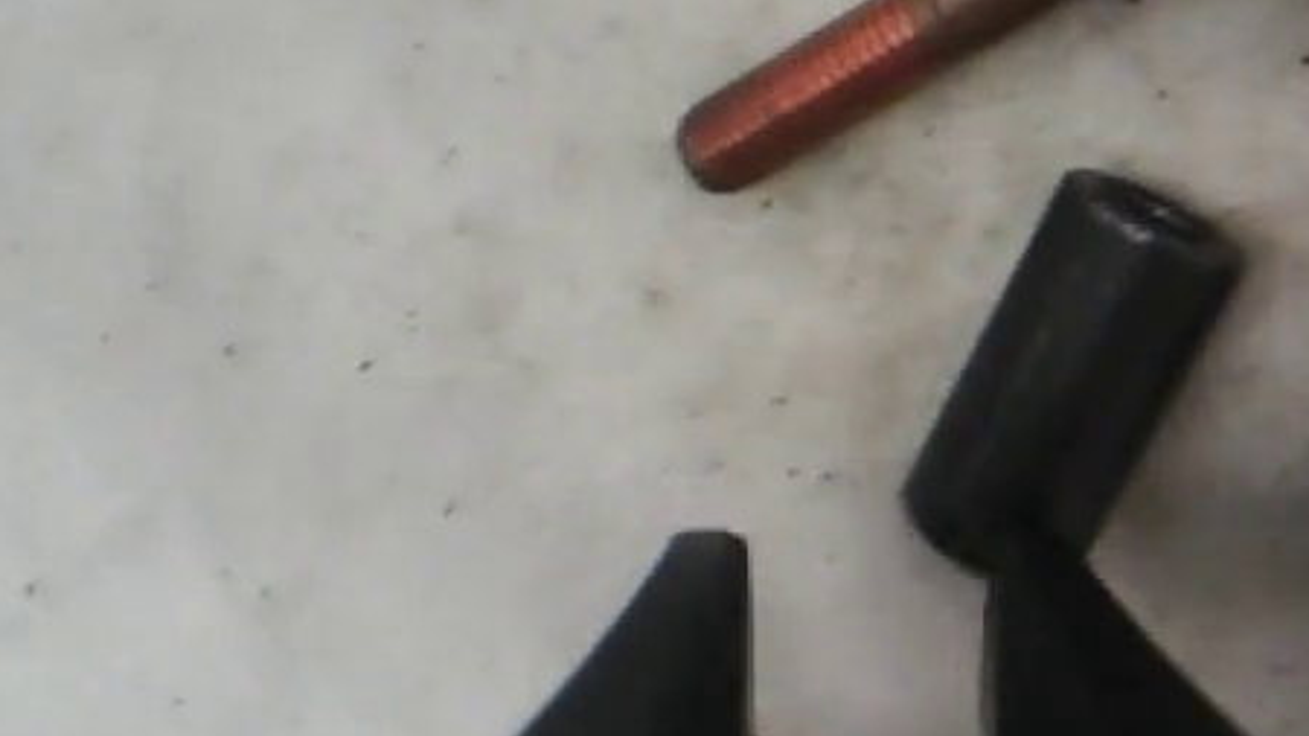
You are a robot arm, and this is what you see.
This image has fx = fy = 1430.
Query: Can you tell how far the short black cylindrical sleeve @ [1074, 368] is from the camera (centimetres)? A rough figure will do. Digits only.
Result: 12
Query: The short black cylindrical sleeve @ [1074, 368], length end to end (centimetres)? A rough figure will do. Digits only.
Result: 4
